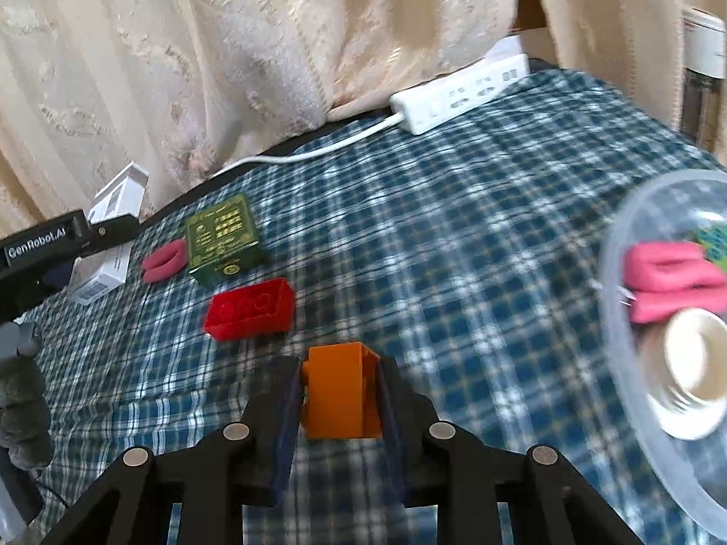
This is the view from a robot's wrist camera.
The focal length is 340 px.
For someone standing behind the camera and facing the same way, is the white power strip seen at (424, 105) to their right or left of the red toy brick seen at (261, 308)? Answer in JSON.
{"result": "right"}
For which would a laser rangefinder at the camera measure a longer light flight time: the white power strip or the orange block seen at (338, 373)? Answer in JSON.
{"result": "the white power strip"}
If the camera photo were rotated 360 degrees, which side of the white power strip would the red toy brick seen at (261, 308) appear on: right or left? Answer in JSON.
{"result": "left"}
